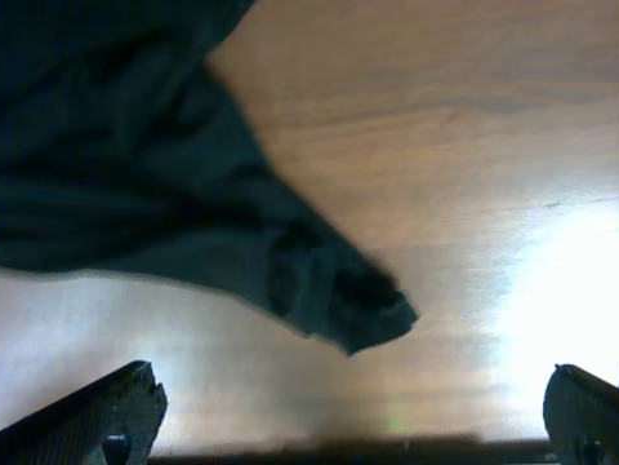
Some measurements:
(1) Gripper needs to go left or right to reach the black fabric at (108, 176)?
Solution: To line up with the black fabric at (108, 176), the gripper must shift left.
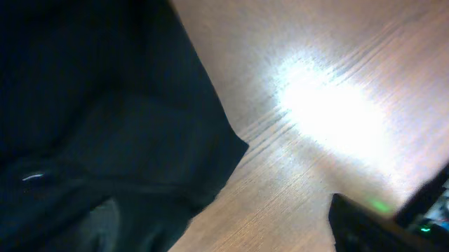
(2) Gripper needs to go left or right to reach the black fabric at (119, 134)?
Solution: To line up with the black fabric at (119, 134), the gripper must shift left.
